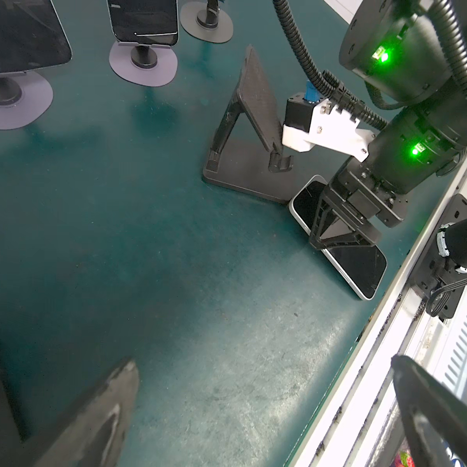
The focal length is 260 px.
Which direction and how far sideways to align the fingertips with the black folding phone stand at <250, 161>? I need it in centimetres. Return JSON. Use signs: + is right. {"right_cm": -1.3}
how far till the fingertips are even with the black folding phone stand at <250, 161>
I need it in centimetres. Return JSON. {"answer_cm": 27.9}
